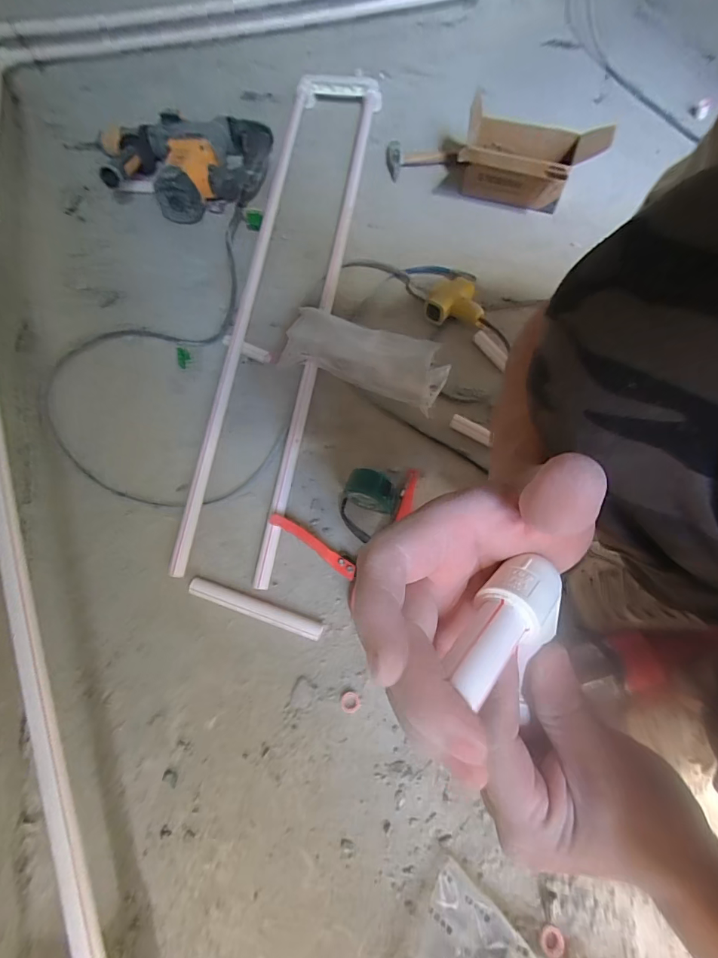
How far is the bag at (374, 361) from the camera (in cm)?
64.8
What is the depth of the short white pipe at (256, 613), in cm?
52.5
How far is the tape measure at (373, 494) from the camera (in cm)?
56.0
